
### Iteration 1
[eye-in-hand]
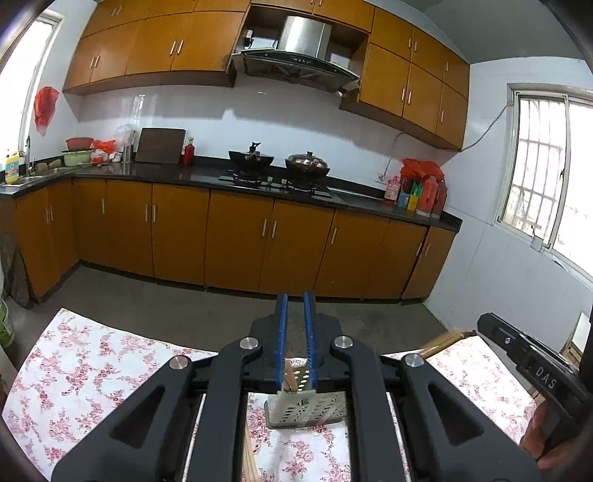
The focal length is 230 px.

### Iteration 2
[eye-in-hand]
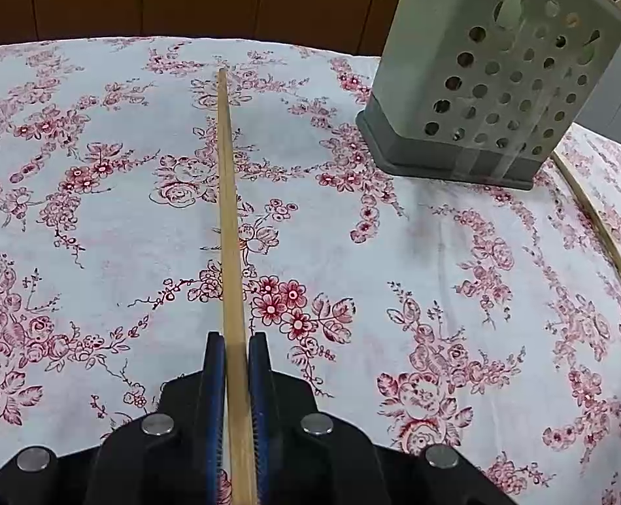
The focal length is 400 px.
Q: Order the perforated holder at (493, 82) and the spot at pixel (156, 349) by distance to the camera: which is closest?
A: The spot at pixel (156, 349)
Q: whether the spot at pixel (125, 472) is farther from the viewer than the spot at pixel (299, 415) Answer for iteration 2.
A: No
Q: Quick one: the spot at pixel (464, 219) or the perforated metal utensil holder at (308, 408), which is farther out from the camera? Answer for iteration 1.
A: The spot at pixel (464, 219)
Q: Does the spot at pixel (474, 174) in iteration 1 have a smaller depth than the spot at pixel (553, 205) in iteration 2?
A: No
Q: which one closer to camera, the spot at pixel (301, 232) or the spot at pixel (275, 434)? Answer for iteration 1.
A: The spot at pixel (275, 434)
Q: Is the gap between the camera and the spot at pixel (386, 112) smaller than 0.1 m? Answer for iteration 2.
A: No
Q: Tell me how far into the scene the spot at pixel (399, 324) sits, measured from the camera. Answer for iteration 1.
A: 1.57 m
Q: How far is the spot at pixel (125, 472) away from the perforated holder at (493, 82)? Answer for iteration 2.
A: 0.21 m
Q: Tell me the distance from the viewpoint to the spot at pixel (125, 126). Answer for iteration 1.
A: 1.35 m
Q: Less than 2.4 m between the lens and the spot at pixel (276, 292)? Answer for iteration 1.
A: Yes
